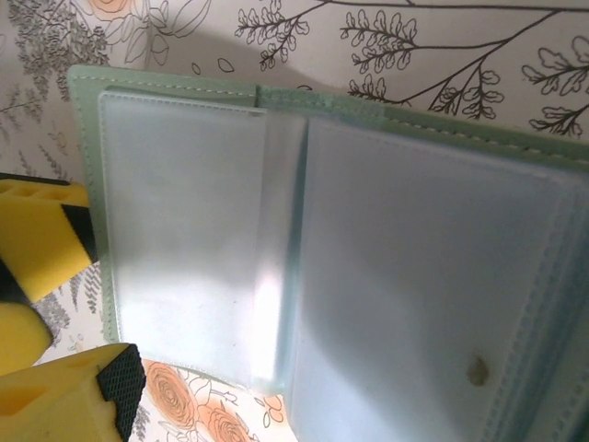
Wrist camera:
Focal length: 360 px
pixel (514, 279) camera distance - 6.7 cm.
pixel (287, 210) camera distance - 9.8 cm.
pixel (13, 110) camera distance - 20.2 cm.
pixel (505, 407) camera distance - 7.5 cm.
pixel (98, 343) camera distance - 22.0 cm.
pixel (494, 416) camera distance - 7.8 cm.
